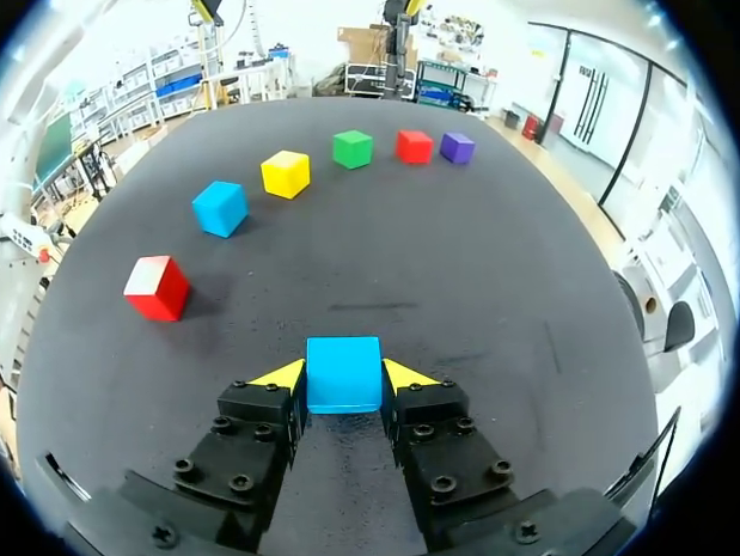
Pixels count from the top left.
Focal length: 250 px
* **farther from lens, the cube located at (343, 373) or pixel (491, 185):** Pixel (491, 185)
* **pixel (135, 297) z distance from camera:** 10 centimeters
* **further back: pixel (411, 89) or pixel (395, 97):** Pixel (411, 89)
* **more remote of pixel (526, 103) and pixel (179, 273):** Pixel (526, 103)
